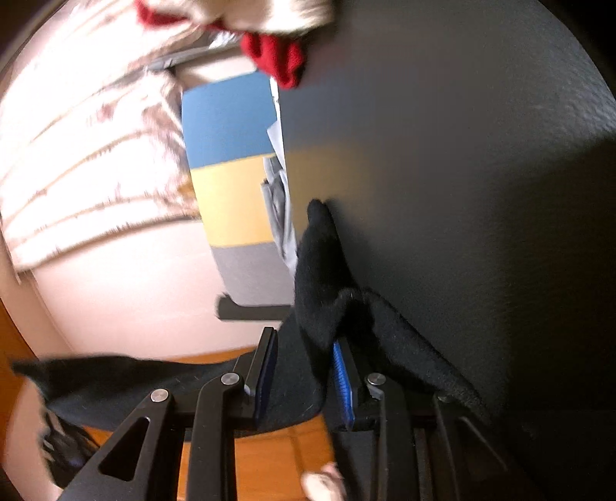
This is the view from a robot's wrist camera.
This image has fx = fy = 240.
**I'd like the distance from the camera to pixel x=460, y=177. Give it in centimeters. Round it. Digits only.**
6

**Is distance camera to pixel x=315, y=254 smaller than 6.9 cm? Yes or no?**
no

**Let me know the depth of pixel x=453, y=217. Give it in centimeters. Round it. Digits only.**
7

